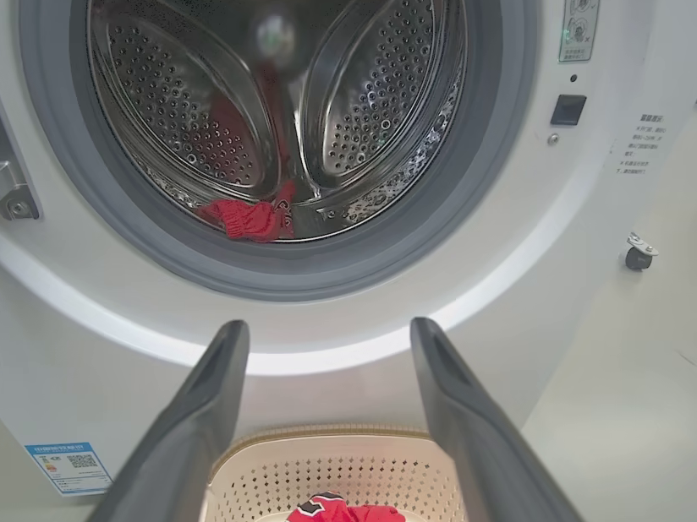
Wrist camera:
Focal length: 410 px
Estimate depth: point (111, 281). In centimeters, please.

Maybe 33 cm.

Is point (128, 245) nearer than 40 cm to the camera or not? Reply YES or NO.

YES

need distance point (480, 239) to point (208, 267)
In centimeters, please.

I'd say 23 cm.

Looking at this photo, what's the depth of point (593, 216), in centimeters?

Approximately 36 cm.

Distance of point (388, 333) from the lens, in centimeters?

Point (388, 333) sits about 41 cm away.

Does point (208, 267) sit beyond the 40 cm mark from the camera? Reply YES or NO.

NO

